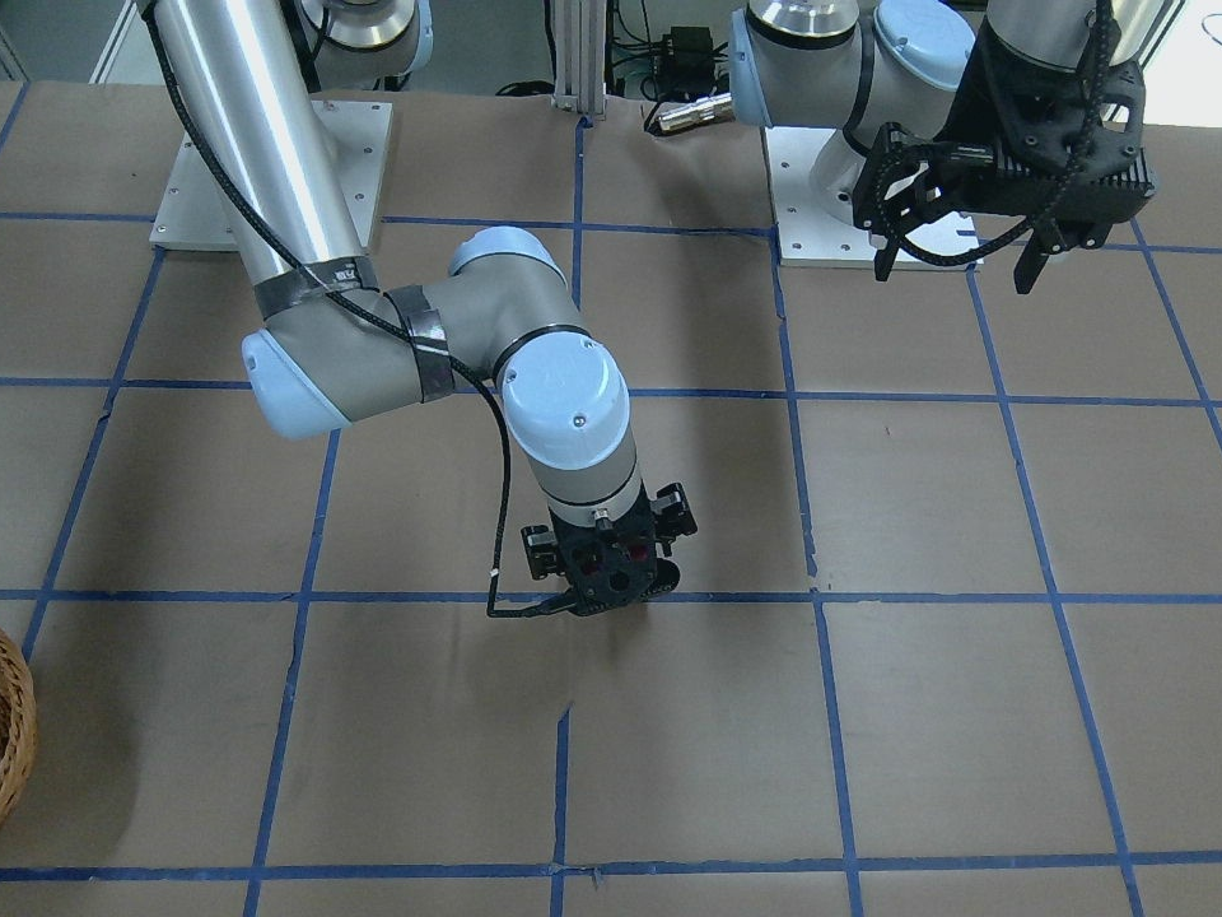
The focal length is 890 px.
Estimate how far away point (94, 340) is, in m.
0.976
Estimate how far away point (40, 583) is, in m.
0.833
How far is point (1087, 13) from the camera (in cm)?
39.9
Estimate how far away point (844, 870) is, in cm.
74.3
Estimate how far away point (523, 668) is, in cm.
82.0
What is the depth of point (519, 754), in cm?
77.5
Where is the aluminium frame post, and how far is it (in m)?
(581, 26), 1.090 m
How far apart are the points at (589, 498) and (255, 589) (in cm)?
41.0
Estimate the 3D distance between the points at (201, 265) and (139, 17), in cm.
52.5
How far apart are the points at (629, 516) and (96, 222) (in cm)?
82.2
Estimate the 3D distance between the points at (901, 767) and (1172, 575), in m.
0.362
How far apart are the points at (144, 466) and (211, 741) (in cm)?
30.2
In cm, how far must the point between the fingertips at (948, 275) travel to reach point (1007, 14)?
18.9
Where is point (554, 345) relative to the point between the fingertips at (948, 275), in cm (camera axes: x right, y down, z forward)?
-25.7, 5.1, -3.2
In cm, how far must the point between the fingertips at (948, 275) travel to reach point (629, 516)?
27.9
